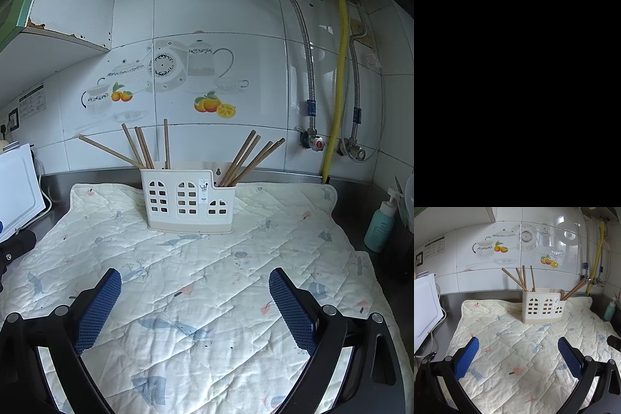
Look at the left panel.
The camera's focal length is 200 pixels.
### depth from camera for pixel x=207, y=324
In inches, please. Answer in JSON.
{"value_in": 9.1}

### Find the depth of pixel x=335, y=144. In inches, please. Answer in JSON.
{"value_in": 16.9}

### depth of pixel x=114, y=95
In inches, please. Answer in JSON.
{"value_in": 16.7}

